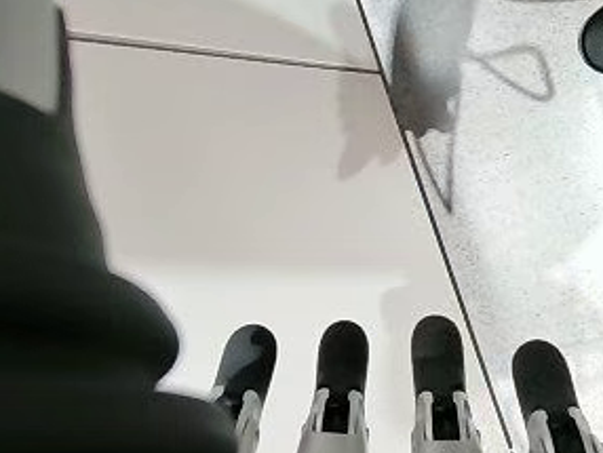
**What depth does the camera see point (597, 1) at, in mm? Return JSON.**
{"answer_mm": 562}

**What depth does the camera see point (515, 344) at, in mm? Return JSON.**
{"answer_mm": 634}

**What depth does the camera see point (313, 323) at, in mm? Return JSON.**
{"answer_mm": 335}

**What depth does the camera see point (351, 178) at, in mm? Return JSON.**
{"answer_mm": 434}

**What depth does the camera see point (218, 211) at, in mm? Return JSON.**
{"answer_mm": 288}

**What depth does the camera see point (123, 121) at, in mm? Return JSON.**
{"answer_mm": 252}

